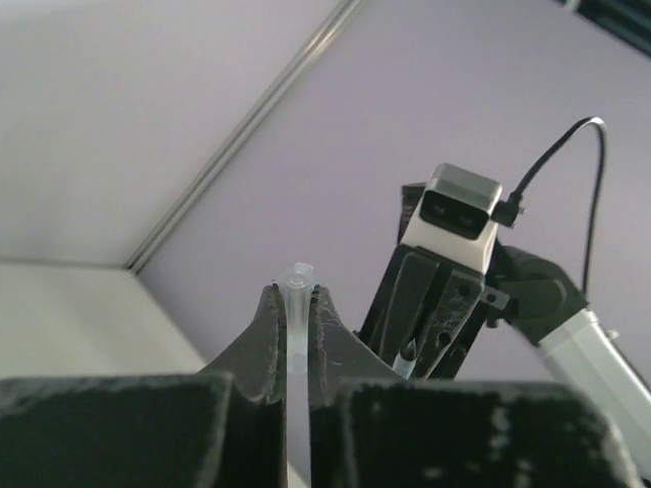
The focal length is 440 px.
> Quick one: depth of the point at (35, 85)?
Options: 38 cm | 53 cm | 27 cm
53 cm
> What's the depth to the point at (590, 232)?
Options: 75 cm | 226 cm | 156 cm | 108 cm
75 cm
> Would the point at (507, 241) be farther from the viewpoint than the point at (310, 55)?
Options: No | Yes
No
> the depth at the point at (464, 71)?
Options: 152 cm | 46 cm | 83 cm | 25 cm
83 cm
> quick q: the point at (237, 59) under 50 cm from the cam?
Options: No | Yes
No
> What is the depth value of the point at (320, 158)?
Options: 89 cm | 157 cm
89 cm
